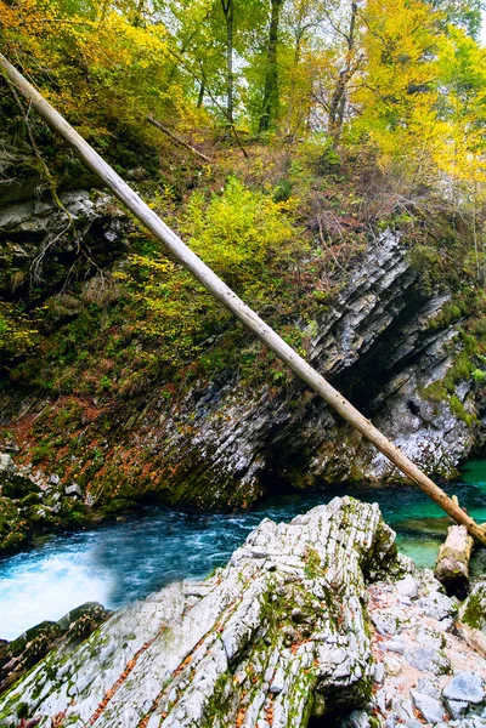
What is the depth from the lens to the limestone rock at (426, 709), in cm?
297.7
